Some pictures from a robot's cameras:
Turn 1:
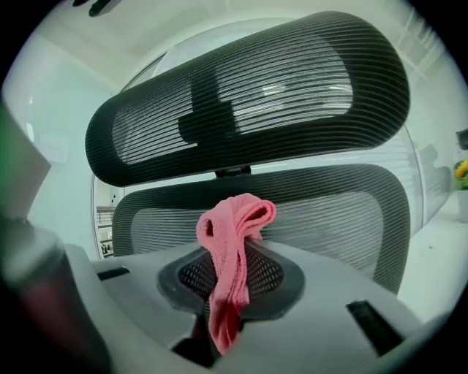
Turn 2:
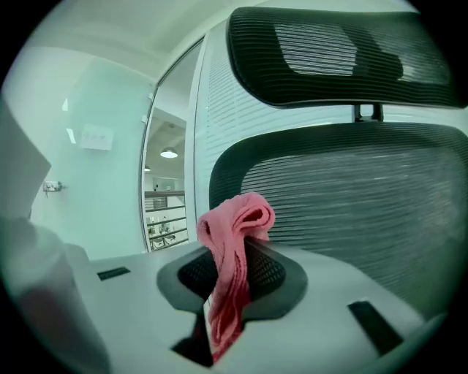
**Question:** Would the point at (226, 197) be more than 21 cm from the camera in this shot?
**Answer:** Nope.

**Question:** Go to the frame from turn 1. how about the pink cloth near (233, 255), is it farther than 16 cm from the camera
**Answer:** Nope.

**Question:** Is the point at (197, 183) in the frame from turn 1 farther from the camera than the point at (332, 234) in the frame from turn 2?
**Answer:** Yep.

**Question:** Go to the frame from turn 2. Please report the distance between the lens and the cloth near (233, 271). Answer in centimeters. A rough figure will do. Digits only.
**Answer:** 8

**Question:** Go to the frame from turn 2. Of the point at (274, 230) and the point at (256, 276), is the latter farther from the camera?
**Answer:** Nope.

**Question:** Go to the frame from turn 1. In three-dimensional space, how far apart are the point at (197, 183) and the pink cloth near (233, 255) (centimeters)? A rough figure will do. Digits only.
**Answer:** 12

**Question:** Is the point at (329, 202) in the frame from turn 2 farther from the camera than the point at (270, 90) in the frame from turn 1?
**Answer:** Yep.

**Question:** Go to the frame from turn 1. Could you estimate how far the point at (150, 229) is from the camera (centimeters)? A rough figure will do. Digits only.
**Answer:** 17

